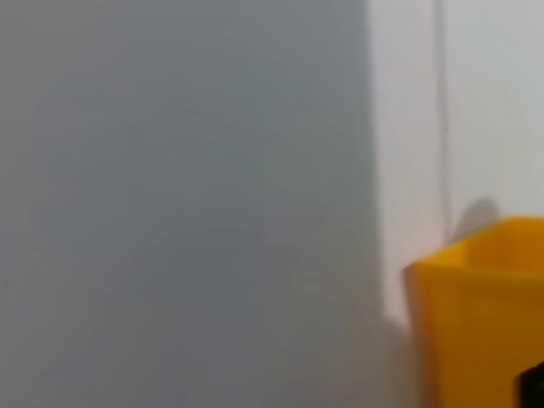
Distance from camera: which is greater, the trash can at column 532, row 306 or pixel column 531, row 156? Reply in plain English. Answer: Pixel column 531, row 156 is the more distant one.
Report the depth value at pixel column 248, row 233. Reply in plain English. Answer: Depth: 417 mm.
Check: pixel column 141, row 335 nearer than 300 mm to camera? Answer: No
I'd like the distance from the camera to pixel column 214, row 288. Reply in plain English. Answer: Somewhere near 401 mm.
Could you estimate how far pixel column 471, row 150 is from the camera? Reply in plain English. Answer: 588 mm or so.
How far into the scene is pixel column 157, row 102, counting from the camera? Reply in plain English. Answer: It's about 365 mm away.
